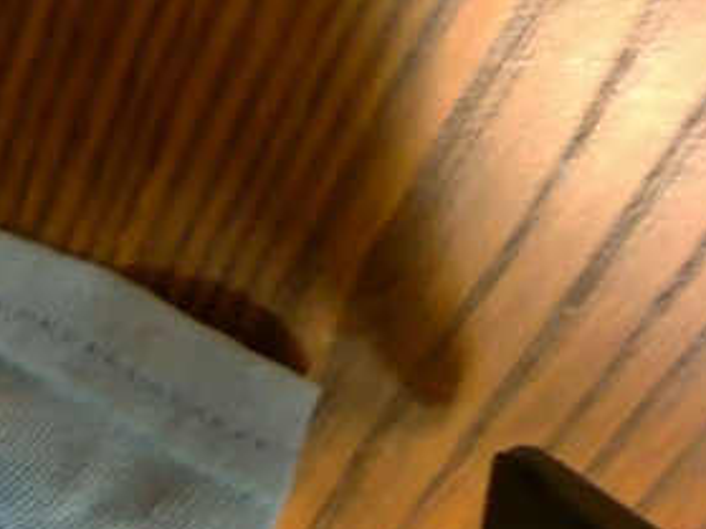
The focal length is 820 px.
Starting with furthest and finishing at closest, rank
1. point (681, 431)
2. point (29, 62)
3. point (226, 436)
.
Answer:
point (681, 431) > point (226, 436) > point (29, 62)

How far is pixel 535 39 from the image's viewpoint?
0.270ft

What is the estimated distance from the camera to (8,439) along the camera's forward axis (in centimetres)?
9.0

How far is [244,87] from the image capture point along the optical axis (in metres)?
0.080

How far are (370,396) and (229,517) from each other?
0.023 metres

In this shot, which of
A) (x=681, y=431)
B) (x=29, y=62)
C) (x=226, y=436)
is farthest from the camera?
(x=681, y=431)

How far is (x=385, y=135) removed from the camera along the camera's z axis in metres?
0.086

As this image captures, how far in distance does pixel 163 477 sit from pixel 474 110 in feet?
0.176

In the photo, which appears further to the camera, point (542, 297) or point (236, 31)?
point (542, 297)

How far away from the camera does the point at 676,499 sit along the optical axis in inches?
5.03

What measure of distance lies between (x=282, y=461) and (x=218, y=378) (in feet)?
0.041

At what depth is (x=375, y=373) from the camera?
10.5 cm

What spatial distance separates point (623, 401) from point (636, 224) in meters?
0.028

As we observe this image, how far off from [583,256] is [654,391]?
2.5 cm

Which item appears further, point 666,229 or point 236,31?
point 666,229

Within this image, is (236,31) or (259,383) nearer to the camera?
(236,31)

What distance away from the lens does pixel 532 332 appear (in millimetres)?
105

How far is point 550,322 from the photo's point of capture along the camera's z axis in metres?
0.104

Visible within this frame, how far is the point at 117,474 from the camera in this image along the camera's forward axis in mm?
94

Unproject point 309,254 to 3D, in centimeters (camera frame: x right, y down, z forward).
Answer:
(-0.5, -0.1, 9.3)

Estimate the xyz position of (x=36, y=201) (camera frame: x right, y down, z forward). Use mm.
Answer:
(-34, -7, 83)

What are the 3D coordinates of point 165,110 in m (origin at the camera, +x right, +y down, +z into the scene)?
(-0.019, -0.015, 0.080)

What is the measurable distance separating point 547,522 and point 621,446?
0.127ft
